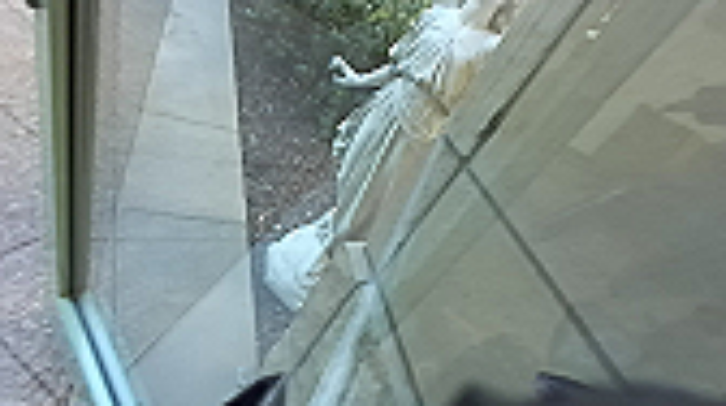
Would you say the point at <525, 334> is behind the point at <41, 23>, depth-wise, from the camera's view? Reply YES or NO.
NO

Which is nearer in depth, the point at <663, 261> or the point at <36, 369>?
The point at <663, 261>

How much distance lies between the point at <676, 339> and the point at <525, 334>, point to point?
Approx. 6.5 cm

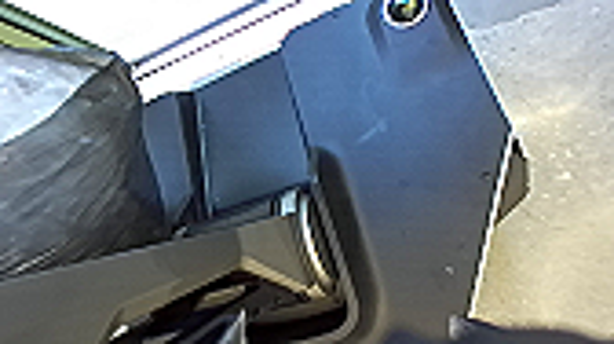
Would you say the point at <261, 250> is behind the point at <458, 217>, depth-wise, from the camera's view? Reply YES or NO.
NO

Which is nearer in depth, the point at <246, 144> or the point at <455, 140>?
The point at <455, 140>

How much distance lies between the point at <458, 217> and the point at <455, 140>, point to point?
Approx. 8.8 cm

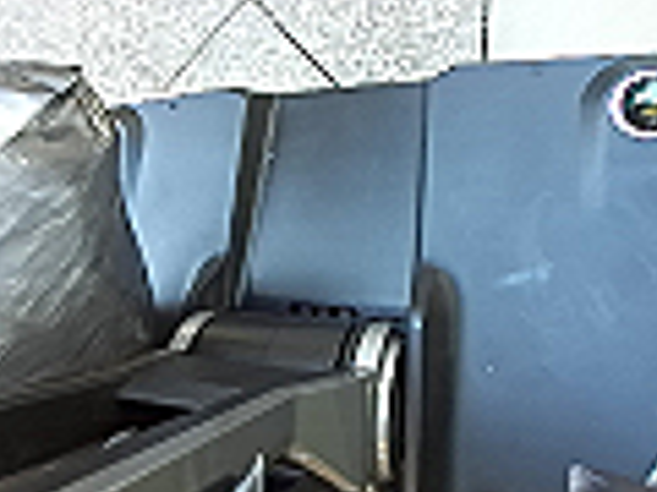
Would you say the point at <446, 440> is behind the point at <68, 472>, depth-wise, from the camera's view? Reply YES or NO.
YES

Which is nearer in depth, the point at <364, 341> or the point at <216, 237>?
The point at <364, 341>

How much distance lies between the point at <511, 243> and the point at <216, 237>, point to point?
Approx. 28.5 cm

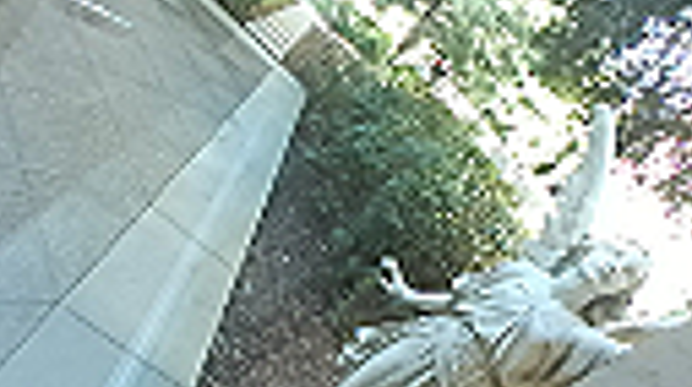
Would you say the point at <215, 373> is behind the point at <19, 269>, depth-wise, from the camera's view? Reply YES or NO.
YES

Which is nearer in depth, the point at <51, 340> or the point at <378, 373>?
The point at <378, 373>

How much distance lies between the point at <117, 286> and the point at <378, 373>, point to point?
Approx. 109.1 cm

